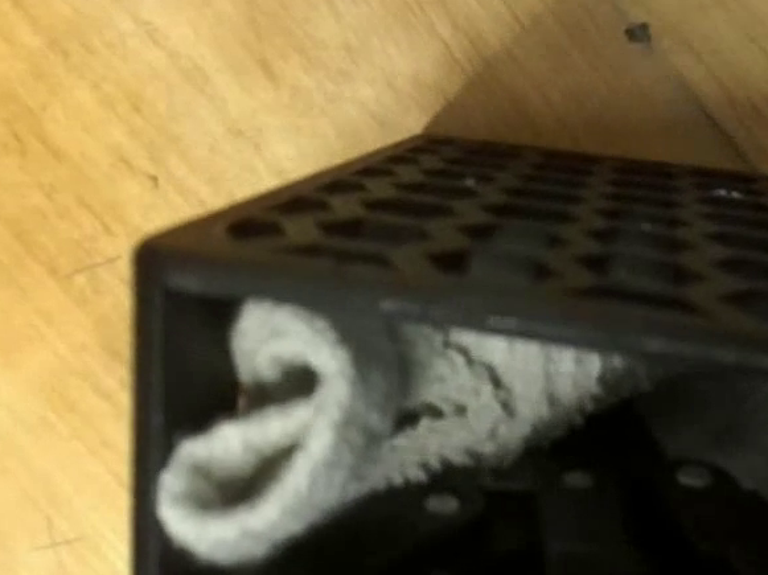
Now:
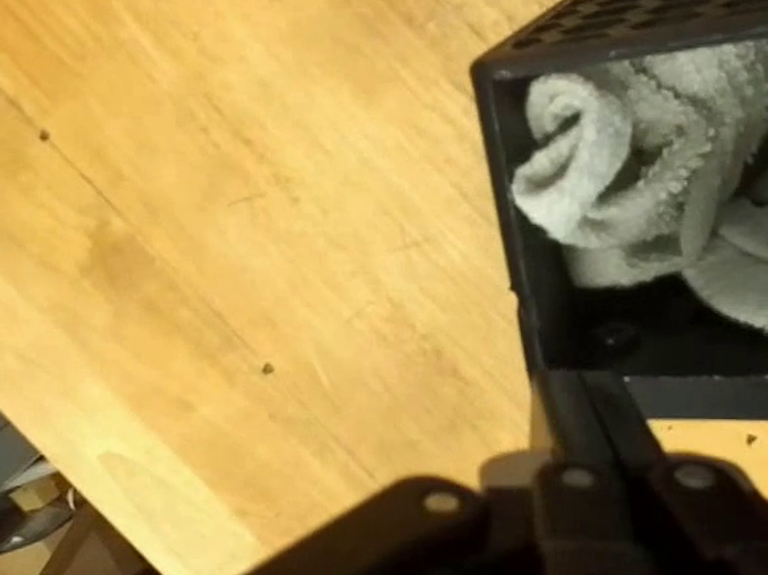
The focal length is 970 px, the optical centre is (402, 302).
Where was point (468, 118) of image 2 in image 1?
[127, 392]
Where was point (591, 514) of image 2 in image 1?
on the gripper
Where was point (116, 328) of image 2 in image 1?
out of view
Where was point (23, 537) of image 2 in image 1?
out of view
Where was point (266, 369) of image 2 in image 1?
out of view
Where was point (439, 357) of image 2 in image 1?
out of view
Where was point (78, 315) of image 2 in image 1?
out of view
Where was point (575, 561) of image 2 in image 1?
on the gripper
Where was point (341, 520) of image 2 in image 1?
on the gripper
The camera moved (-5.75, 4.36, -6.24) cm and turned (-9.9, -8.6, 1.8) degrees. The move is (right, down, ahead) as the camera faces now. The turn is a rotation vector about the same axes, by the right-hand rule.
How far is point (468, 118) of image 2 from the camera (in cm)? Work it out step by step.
In image 1: (127, 392)
Lens distortion: small
With the camera's turn undone = (127, 392) rotated by (9.9, 8.6, -1.8) degrees = (280, 230)
Disparity in x = 280 − 468 = -188 px
Pixels from centre = 280 − 402 = -122 px
Depth = (focal length × move right − pixels from centre × move ahead) / disparity = (970 × (-5.75) − (-122) × (-6.24)) / (-188) = (-5577.5 − 761.28) / (-188) = -6338.78 / (-188) = 33.7 cm
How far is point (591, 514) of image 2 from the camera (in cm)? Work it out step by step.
In image 1: it moves with the camera, so can't triangulate
Estimated depth ≈ 11.9 cm
